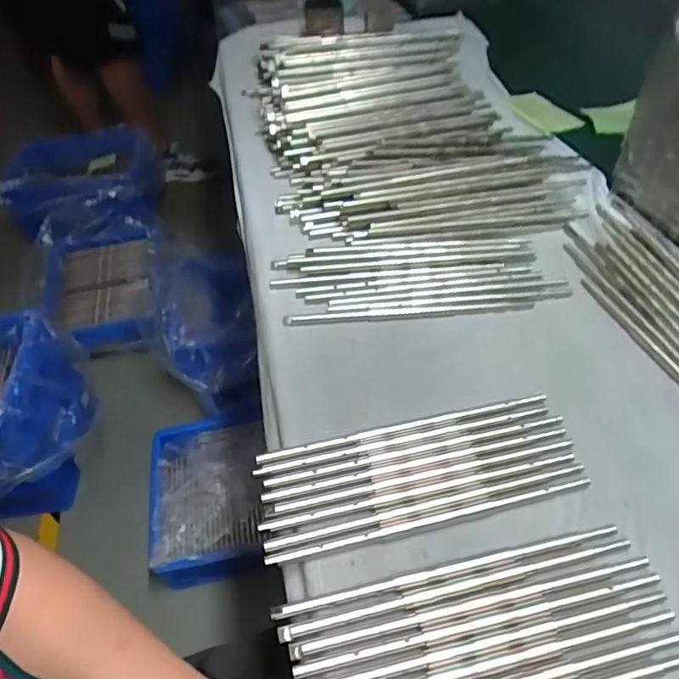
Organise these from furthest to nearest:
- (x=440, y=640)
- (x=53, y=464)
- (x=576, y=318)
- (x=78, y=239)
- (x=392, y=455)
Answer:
(x=78, y=239) → (x=53, y=464) → (x=576, y=318) → (x=392, y=455) → (x=440, y=640)

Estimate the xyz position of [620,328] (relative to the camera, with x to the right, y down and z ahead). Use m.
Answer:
(0.226, -0.009, 0.447)

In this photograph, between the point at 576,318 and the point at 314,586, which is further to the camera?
the point at 576,318

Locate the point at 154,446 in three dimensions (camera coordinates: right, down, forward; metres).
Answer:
(-0.381, 0.220, 1.150)

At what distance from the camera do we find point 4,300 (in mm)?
1448

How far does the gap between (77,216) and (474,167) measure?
48.23 inches

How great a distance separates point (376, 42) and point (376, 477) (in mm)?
512

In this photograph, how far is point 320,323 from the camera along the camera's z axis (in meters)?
0.477

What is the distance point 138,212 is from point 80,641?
4.691ft

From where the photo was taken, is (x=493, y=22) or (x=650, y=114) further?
(x=493, y=22)

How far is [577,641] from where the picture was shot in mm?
304

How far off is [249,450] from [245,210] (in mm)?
641

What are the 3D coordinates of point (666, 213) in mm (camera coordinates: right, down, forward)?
(298, -115, 508)

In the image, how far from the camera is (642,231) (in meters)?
0.513

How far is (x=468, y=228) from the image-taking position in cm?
52.2

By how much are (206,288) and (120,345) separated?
24.6cm

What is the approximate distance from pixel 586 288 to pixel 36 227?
4.606ft

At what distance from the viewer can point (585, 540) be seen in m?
0.340

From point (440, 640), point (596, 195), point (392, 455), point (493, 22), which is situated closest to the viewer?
point (440, 640)

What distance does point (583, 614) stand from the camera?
0.313 metres

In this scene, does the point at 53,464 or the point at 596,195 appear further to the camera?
the point at 53,464

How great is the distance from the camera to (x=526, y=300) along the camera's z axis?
1.574 ft

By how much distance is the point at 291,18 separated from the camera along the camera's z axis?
0.787 metres
